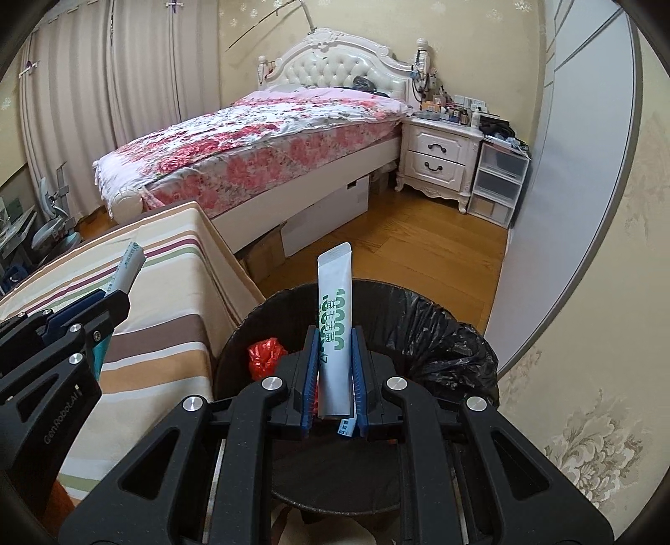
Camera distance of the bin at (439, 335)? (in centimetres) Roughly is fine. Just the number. 27
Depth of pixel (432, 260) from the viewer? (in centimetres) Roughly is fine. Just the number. 123
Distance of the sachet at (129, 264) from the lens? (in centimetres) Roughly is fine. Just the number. 12
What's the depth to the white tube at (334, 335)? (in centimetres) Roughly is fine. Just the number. 11
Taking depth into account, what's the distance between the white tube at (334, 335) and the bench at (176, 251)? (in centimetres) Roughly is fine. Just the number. 24
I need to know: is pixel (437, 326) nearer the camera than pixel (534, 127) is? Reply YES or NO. YES.
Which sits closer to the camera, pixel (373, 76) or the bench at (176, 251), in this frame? bench at (176, 251)
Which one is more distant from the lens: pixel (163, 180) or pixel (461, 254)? pixel (461, 254)
